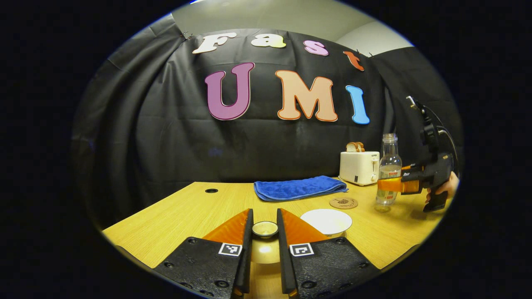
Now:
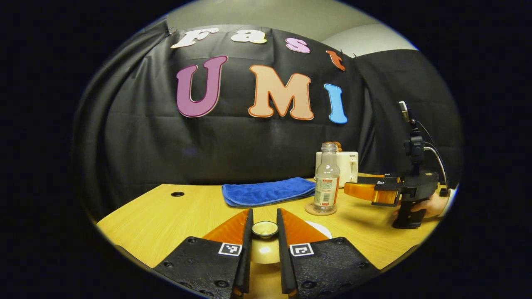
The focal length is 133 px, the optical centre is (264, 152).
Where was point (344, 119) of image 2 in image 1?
[366, 120]
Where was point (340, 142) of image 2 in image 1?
[363, 142]
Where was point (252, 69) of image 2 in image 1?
[277, 75]
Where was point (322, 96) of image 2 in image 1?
[345, 98]
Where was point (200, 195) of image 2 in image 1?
[234, 192]
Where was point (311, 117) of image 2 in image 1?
[335, 118]
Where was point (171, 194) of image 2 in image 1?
[205, 191]
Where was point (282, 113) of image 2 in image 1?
[309, 116]
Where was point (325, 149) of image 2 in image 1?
[349, 149]
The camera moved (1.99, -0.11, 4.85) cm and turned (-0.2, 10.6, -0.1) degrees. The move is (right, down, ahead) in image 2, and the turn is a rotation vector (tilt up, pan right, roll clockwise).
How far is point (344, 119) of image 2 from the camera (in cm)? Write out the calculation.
In image 1: (366, 120)
Lens distortion: too large to triangulate
Depth: about 68.9 cm
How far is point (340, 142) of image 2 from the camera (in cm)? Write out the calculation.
In image 1: (363, 142)
Lens distortion: too large to triangulate
Depth: about 68.0 cm
